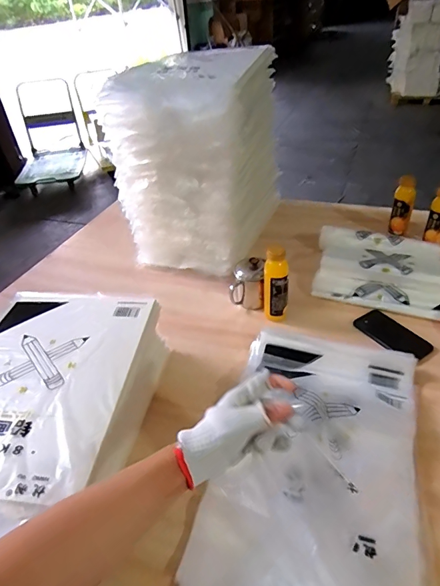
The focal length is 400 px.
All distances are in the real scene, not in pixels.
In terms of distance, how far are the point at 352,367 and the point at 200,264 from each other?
458 mm

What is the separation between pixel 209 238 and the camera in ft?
3.141

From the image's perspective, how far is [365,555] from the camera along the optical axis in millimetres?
504

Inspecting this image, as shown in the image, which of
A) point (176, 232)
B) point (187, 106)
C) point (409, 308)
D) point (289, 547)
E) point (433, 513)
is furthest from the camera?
point (176, 232)

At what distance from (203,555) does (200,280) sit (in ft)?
2.114

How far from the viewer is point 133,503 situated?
0.376m

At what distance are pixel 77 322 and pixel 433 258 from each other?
0.784m

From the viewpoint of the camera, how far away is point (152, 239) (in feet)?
3.362

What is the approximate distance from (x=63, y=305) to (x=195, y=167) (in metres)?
0.381

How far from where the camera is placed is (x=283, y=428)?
0.430 m

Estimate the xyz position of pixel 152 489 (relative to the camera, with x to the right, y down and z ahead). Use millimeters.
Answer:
(-65, 189, 384)

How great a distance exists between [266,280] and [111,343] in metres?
0.353

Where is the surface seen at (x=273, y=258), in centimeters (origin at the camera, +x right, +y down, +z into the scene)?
(10.5, -7.0, 79.5)

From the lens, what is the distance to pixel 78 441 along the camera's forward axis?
1.638ft

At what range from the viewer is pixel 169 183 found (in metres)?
0.868

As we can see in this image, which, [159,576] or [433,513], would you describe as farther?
[433,513]

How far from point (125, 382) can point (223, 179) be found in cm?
47.9

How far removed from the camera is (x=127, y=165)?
2.827ft

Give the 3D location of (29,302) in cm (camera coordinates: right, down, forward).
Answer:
(-35.0, 1.8, 73.4)

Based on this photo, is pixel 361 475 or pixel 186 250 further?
pixel 186 250

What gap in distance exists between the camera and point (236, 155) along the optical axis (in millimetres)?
822

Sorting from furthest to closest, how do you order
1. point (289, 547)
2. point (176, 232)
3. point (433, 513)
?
point (176, 232)
point (433, 513)
point (289, 547)
